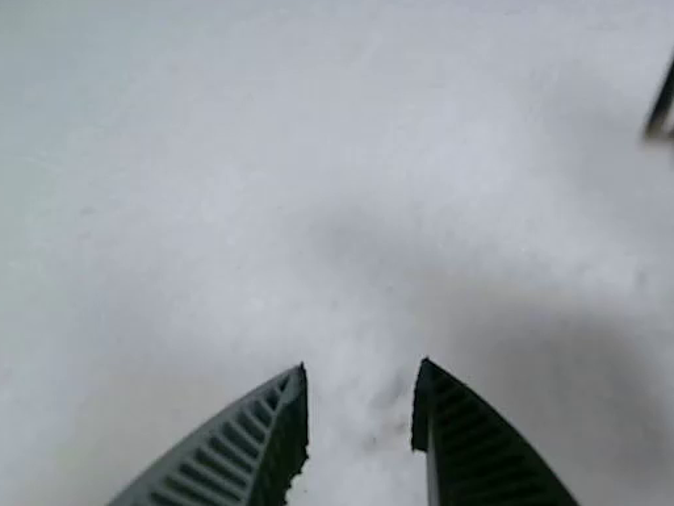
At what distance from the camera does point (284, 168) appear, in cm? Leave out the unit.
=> 29
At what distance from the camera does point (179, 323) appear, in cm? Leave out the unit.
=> 24
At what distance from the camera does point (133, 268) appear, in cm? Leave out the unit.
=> 25
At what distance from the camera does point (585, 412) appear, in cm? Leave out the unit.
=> 20
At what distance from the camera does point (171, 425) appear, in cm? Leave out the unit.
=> 21
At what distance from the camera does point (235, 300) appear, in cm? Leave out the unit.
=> 24
